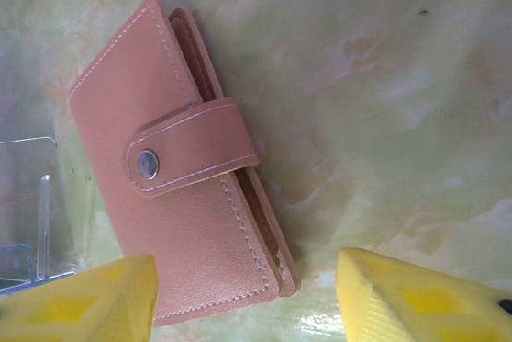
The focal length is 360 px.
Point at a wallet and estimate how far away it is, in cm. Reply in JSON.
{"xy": [168, 144], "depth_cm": 11.4}
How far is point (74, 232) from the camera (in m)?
0.20
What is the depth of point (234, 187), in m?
0.11
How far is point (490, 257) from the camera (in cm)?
8.2
